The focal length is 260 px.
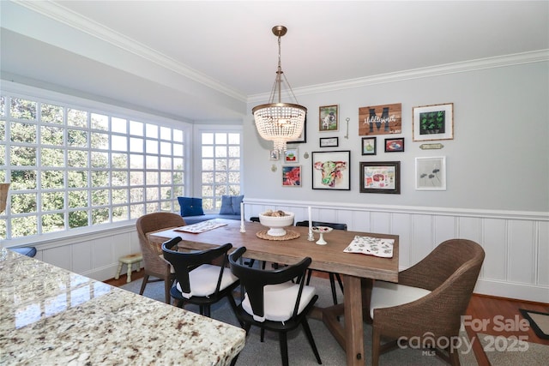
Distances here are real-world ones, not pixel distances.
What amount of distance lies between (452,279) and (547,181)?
215 centimetres

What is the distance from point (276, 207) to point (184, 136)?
84.4 inches

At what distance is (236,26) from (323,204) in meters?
2.34

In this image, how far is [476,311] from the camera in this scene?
2461 mm

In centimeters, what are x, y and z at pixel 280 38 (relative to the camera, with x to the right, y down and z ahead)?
(5, -127, 223)

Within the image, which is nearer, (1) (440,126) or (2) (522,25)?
(2) (522,25)

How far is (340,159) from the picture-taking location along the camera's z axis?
11.1ft

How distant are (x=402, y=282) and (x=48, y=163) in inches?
149

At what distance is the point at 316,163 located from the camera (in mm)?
3531

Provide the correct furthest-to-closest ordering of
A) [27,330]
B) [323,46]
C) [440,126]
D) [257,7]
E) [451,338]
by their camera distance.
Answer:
[440,126], [323,46], [257,7], [451,338], [27,330]

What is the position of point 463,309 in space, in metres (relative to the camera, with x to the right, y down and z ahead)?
(1.07, 0.71, 1.44)

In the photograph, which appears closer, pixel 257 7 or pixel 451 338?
pixel 451 338

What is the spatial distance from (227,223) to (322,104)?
2041 millimetres

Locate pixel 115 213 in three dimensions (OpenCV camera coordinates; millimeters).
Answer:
(-2162, 408, 3465)

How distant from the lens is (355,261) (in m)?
1.57

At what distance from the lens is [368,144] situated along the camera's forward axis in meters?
3.21

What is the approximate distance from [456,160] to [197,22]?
2941 millimetres

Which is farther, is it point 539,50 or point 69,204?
point 69,204

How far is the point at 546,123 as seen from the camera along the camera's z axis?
2525 mm

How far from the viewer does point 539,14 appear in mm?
1933

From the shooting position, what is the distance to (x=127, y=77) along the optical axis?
2467 millimetres

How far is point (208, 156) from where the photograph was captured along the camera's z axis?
4.65 metres

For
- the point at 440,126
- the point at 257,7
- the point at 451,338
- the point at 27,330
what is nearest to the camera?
the point at 27,330
